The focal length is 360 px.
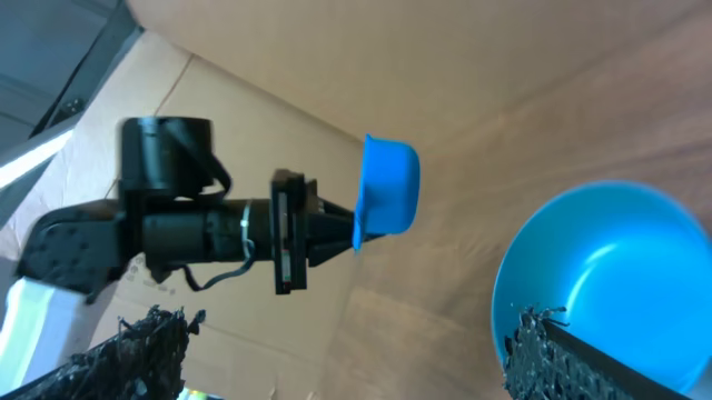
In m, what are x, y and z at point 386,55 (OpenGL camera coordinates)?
(0.056, 0.240, -0.603)

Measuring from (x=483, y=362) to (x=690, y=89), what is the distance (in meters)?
0.36

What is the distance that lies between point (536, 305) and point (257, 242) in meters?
0.25

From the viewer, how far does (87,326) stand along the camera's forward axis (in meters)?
0.28

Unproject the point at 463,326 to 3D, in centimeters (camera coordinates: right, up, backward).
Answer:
(15.3, -17.8, -50.0)

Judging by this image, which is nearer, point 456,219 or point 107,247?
point 107,247

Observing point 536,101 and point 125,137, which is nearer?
point 125,137

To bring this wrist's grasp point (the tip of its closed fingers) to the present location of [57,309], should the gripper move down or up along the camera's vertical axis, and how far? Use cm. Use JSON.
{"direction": "down", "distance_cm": 4.8}

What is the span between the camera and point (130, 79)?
0.80m

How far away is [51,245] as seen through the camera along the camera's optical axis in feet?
0.84

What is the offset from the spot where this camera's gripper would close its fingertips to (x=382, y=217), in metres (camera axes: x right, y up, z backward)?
(0.023, 0.020, -0.192)

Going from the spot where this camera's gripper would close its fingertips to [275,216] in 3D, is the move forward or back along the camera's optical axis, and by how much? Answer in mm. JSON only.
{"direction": "forward", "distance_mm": 187}

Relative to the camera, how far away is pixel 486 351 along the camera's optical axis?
0.44m

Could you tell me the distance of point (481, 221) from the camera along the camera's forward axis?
1.842ft

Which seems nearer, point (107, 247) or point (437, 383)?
point (107, 247)

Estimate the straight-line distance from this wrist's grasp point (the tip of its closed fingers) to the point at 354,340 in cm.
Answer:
77.6

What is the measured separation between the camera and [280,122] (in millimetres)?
915

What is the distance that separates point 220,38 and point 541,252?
2.350 feet

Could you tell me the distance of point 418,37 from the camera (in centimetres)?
53.9

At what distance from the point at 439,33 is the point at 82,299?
0.52 m

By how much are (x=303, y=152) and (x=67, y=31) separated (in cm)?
208.3

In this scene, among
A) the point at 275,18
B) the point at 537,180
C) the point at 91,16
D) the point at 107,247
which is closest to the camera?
the point at 107,247

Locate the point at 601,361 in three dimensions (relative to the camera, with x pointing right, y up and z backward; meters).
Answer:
(0.046, -0.031, -0.067)

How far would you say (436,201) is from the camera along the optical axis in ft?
2.40

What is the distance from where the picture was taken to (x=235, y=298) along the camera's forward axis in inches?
35.30

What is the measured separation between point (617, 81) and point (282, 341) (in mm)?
858

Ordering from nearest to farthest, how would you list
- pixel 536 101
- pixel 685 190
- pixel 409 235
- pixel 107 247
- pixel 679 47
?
pixel 107 247
pixel 685 190
pixel 679 47
pixel 536 101
pixel 409 235
